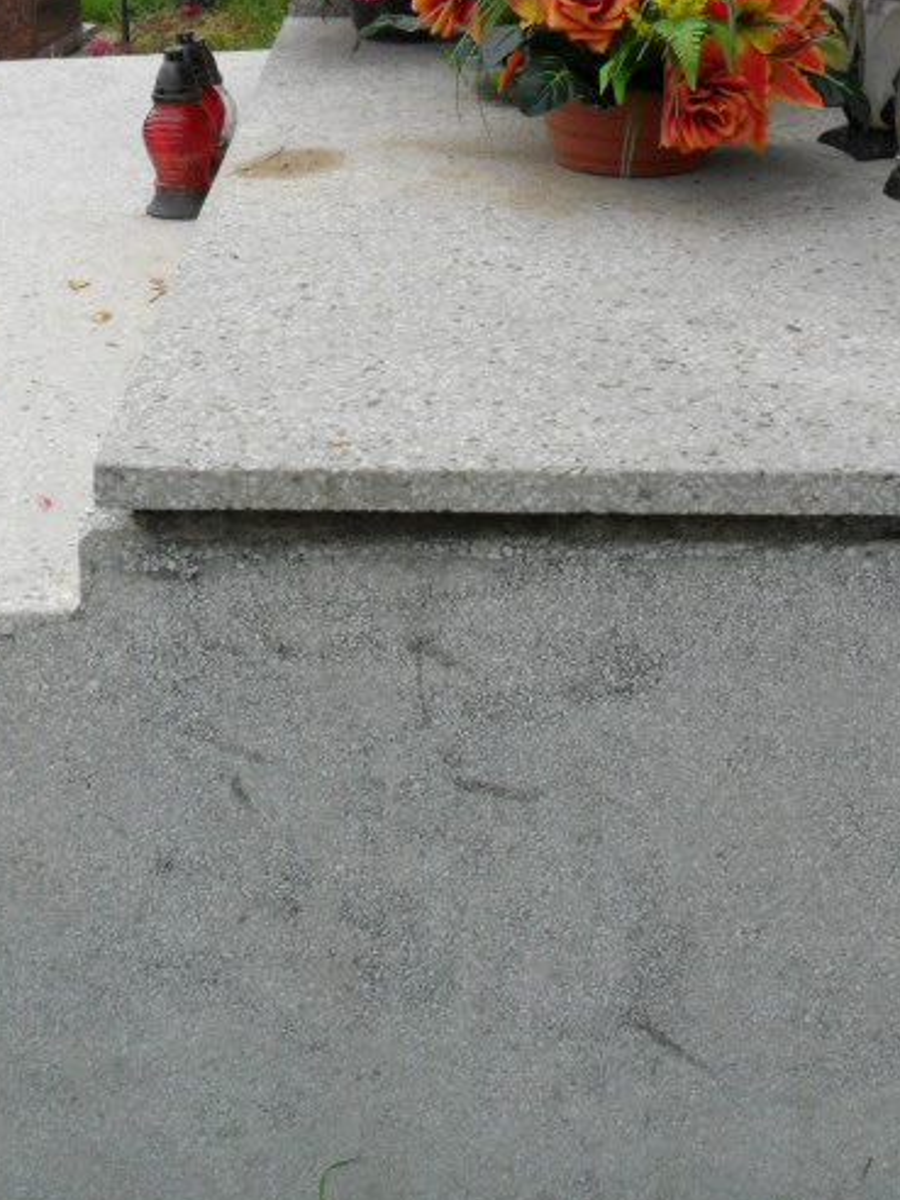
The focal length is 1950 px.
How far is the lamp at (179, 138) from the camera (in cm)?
278.6
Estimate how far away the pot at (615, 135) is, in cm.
256.1
